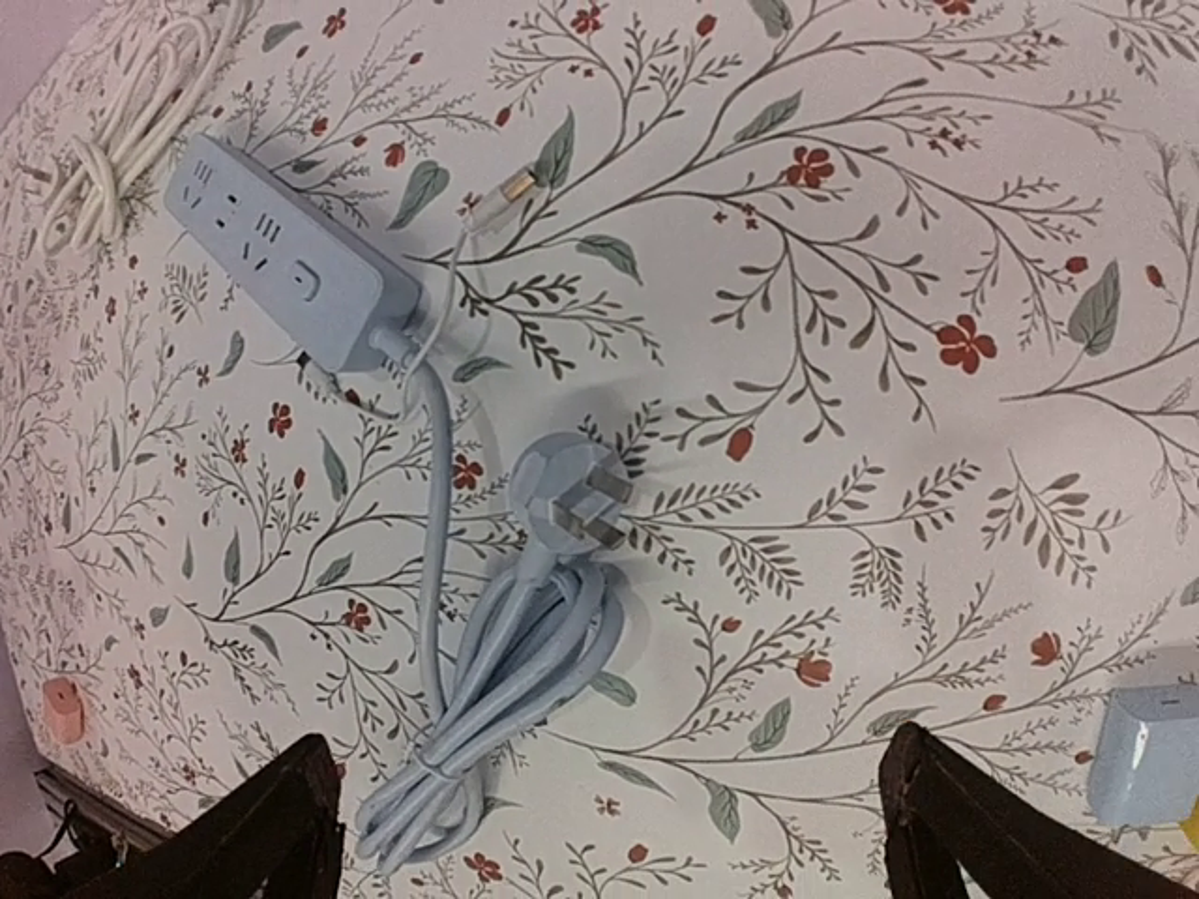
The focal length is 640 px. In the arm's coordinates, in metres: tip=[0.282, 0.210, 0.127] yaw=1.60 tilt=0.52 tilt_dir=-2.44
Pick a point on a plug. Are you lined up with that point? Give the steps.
Plug: at (568, 491)
Going straight down, the gripper lands at: (728, 590)
Error right in the picture ≈ -0.045 m
Error up in the picture ≈ 0.035 m
Picture right, in the arm's axes = (cos(yaw), sin(yaw)) = (cos(1.60), sin(1.60)) = (-0.029, 1.000)
Picture up, in the arm's axes = (-sin(yaw), cos(yaw)) = (-1.000, -0.029)
Move = error right * picture right + error up * picture up = -0.045 * (-0.029, 1.000) + 0.035 * (-1.000, -0.029) = (-0.034, -0.046) m
New position = tip + move = (0.282, 0.210) + (-0.034, -0.046) = (0.248, 0.164) m
Distance to move = sqrt((-0.034)^2 + (-0.046)^2) = 0.057 m
Lined up (within 0.02 m)? 0.057 >= 0.02, so no
